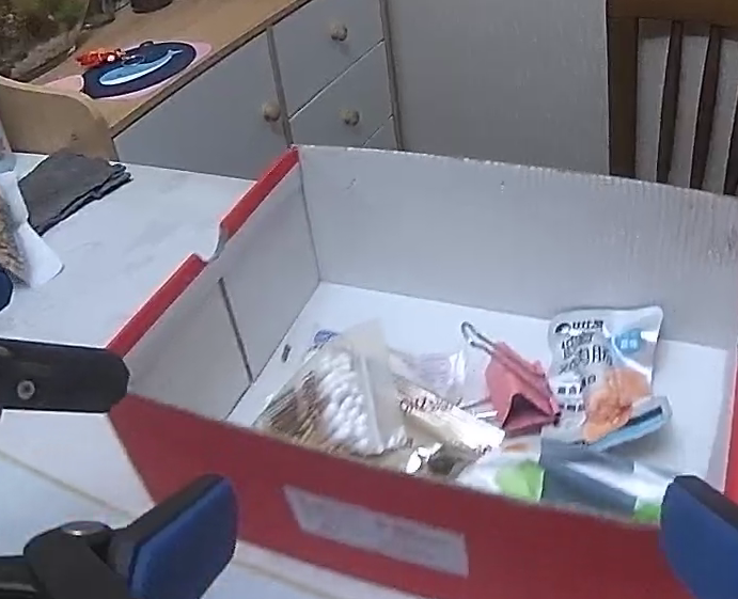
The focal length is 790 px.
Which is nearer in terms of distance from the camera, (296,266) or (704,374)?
(704,374)

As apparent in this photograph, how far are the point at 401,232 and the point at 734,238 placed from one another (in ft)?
0.660

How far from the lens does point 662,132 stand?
1101 mm

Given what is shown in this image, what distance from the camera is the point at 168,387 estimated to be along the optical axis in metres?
0.403

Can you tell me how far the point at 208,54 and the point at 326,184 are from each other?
17.76 inches

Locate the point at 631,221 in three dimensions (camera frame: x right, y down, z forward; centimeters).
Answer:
(14.3, -4.3, 42.0)

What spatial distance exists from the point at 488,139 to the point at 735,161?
40.6 cm

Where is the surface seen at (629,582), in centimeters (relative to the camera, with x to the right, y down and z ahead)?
(9.7, 10.7, 27.6)

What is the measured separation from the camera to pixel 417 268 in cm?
50.6

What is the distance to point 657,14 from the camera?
3.215ft

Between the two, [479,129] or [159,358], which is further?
[479,129]

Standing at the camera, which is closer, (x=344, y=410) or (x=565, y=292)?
(x=344, y=410)

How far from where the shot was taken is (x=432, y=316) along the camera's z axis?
0.510 meters

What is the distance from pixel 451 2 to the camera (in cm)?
115.8

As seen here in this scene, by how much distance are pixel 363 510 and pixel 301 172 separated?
0.806ft

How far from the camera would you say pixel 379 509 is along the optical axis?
0.308 metres

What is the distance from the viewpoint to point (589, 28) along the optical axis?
3.537 feet

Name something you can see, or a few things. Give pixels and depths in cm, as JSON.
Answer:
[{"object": "box", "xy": [383, 523], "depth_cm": 31.5}]
